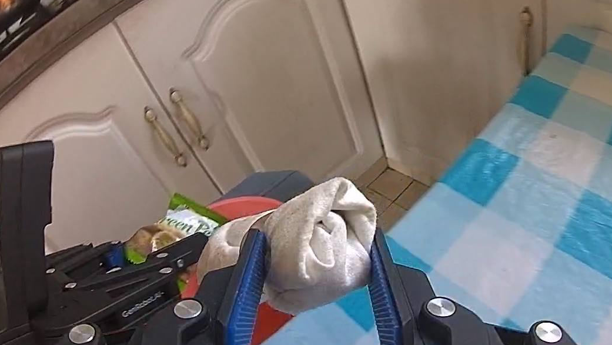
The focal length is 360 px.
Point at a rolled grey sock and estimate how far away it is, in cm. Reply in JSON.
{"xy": [324, 254], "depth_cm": 10.3}
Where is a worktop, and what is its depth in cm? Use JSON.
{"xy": [524, 230], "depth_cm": 20.1}
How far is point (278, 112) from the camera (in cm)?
71.7
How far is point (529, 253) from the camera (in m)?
0.19
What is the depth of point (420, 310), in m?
0.07
